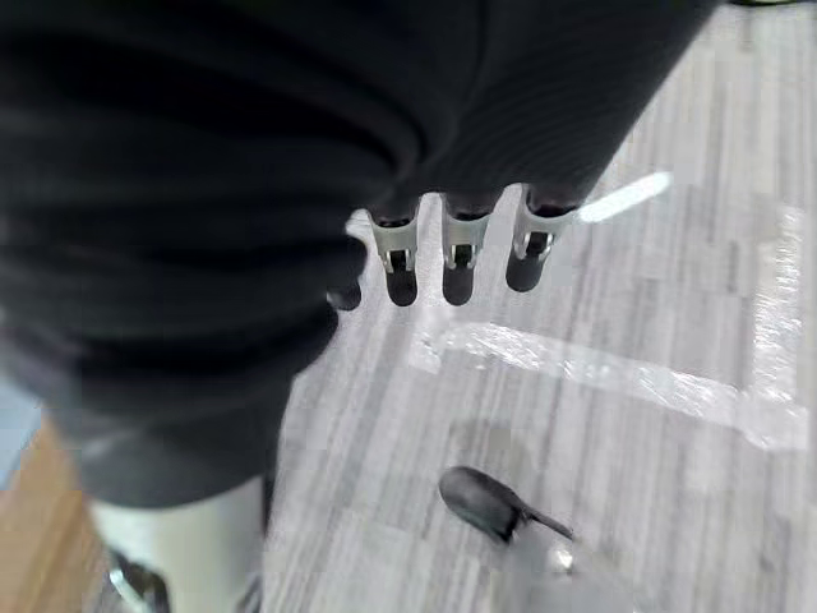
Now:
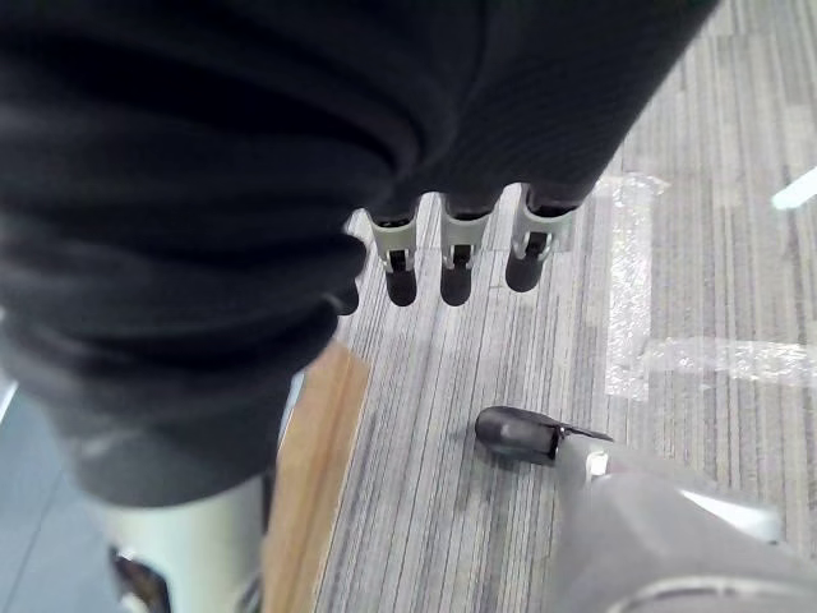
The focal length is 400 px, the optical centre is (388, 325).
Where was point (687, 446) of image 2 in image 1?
[456, 413]
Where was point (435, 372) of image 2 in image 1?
hidden
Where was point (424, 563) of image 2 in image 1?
hidden
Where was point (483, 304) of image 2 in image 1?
hidden
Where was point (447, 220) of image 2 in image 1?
on the gripper
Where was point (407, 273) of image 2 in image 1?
on the gripper
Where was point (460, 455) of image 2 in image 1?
hidden
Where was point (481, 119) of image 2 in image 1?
on the gripper
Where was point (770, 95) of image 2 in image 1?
hidden
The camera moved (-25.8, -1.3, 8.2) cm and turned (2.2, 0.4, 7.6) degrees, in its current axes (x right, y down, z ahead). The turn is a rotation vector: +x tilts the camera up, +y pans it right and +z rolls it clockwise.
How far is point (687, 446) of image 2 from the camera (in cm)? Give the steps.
In image 1: (456, 413)
Lens distortion: small
Corrected for the turn = (456, 413) rotated by (-2.2, -0.4, -7.6) degrees = (466, 419)
Parallax in x = 466 - 687 = -221 px
Pixels from centre = 466 - 388 = 78 px
Depth = (focal length * move right - pixels from centre * move ahead) / parallax = (400 * (-25.8) - 78 * 8.2) / (-221) = (-10320 - 639.6) / (-221) = -10959.6 / (-221) = 49.6 cm
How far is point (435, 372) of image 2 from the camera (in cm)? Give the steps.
In image 1: hidden, so can't triangulate
Estimated depth ≈ 61.2 cm
